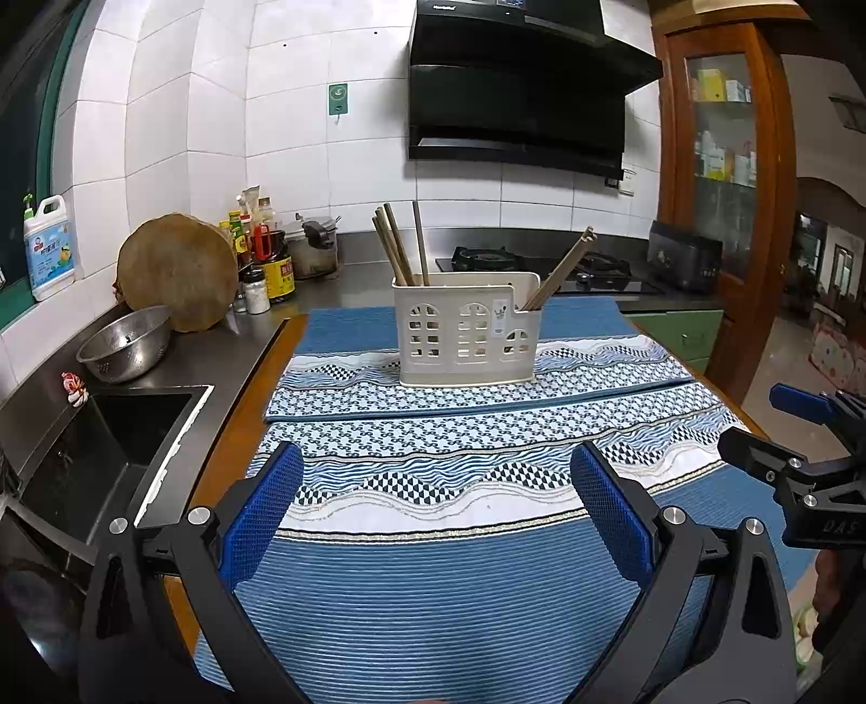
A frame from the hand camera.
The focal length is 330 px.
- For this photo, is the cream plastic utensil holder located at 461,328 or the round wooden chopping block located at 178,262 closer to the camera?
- The cream plastic utensil holder is closest.
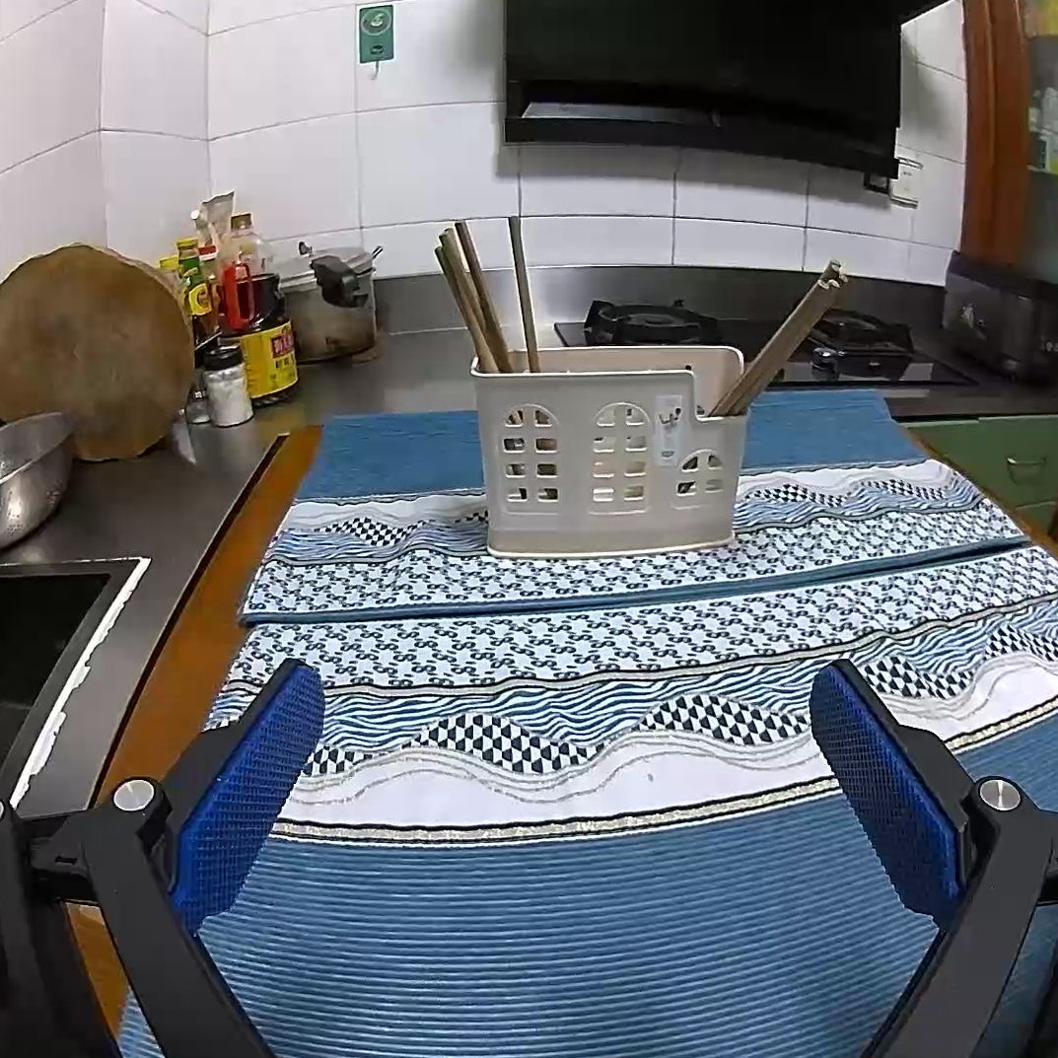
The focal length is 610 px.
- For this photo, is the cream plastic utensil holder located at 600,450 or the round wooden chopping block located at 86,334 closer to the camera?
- The cream plastic utensil holder is closest.
